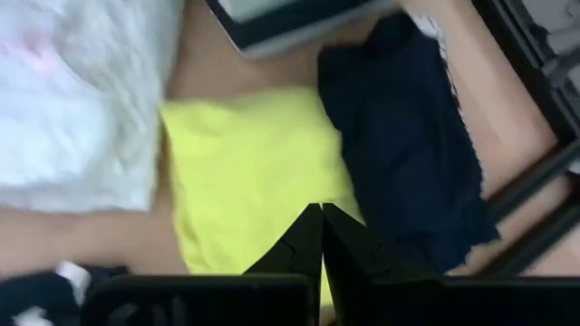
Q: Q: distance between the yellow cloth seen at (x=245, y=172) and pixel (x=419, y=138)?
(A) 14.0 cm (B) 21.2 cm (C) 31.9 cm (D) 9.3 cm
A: (A)
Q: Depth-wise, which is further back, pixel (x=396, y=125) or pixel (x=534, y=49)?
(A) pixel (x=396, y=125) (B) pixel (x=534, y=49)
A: (B)
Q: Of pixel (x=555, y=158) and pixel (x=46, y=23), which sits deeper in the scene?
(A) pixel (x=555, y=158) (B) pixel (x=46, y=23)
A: (A)
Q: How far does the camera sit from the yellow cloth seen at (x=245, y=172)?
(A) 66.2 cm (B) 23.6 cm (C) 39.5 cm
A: (B)
